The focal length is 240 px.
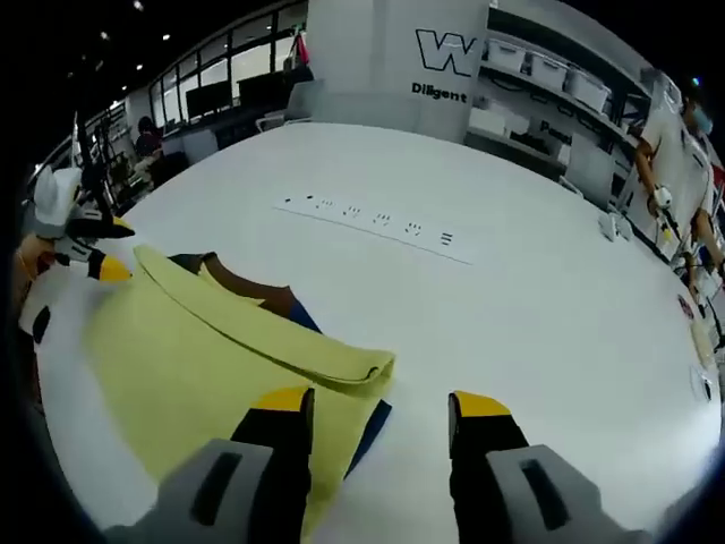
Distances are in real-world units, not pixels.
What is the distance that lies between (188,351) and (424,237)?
0.913 ft

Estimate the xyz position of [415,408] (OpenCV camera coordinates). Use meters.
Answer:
(0.028, 0.088, 0.150)

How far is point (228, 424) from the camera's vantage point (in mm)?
122

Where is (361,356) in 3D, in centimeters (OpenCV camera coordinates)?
(-0.9, 4.9, 15.5)

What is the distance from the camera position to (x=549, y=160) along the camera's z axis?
1.24 m

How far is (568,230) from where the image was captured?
361mm

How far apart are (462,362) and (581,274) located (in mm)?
280

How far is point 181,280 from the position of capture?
20.1 cm

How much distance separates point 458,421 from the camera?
0.08m

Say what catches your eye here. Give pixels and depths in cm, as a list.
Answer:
- white power strip [373, 221]: 29.6 cm
- garment [193, 363]: 14.5 cm

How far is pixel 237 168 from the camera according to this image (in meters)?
0.43

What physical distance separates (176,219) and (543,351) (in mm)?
548

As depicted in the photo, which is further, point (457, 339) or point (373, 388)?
point (457, 339)

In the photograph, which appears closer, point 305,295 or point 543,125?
point 305,295

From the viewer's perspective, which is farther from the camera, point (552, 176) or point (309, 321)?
point (552, 176)

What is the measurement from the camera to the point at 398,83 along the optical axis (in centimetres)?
169.1

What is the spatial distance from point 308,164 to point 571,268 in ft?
1.68

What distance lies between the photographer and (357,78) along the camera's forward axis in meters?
1.62
